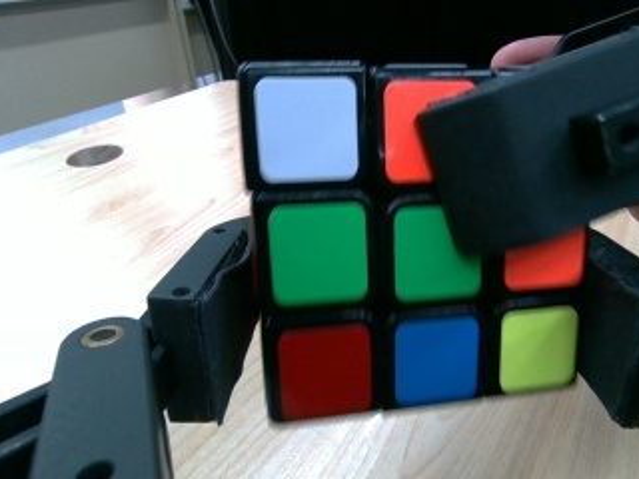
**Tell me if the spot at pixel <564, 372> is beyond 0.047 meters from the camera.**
Yes

